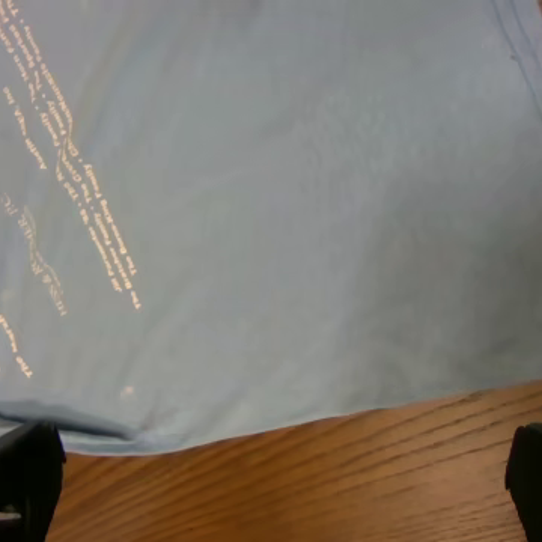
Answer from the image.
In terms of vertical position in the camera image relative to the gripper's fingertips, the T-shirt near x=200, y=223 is further up.
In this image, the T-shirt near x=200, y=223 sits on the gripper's left.
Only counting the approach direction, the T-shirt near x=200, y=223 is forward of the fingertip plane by 19.5 centimetres.
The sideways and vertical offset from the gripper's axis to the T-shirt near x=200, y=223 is 4.9 centimetres to the left and 2.2 centimetres down.
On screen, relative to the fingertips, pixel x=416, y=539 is lower.
